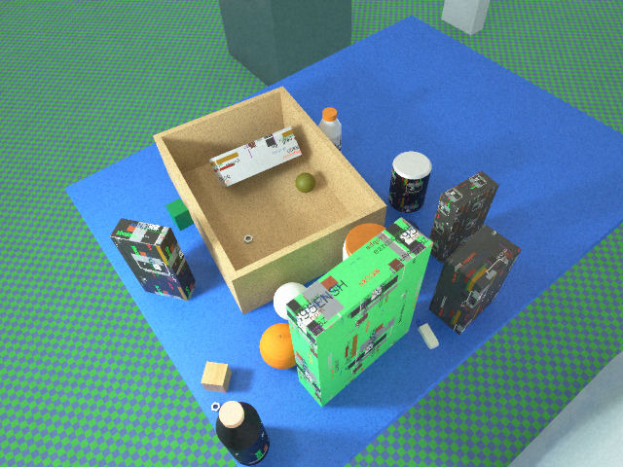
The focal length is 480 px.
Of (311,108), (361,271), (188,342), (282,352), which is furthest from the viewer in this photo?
(311,108)

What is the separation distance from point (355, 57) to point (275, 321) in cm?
80.5

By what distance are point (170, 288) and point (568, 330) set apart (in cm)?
134.6

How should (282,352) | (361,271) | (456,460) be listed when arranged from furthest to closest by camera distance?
(456,460) → (282,352) → (361,271)

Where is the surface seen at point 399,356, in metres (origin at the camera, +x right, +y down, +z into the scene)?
(0.148, 0.207, 0.812)

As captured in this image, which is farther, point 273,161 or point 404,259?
point 273,161

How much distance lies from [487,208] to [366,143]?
36.0 centimetres

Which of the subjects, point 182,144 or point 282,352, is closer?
point 282,352

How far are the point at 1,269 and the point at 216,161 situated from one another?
4.455ft

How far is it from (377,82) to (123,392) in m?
1.220

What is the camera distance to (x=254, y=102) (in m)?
1.040

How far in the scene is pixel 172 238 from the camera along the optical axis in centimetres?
78.2

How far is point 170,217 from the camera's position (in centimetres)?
100.1

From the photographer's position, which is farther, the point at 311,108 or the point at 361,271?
the point at 311,108

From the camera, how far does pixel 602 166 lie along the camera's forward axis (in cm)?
104.4

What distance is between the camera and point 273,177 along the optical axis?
1.062 meters

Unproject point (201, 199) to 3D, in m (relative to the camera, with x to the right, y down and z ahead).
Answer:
(-0.236, -0.072, 1.033)

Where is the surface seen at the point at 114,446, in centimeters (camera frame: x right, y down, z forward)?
(-59.0, 63.7, 144.4)

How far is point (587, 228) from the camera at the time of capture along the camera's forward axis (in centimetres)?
95.1

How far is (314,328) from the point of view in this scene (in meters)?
0.557

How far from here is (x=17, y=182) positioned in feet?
6.924

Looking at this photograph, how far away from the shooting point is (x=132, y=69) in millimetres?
2569

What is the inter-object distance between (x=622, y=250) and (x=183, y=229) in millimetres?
1612
